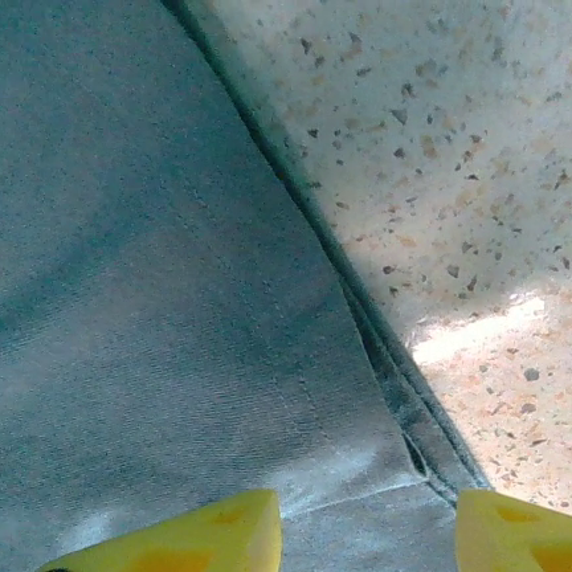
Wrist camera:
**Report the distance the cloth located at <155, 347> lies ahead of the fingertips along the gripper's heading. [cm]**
4.1

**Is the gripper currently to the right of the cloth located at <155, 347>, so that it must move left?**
Yep.

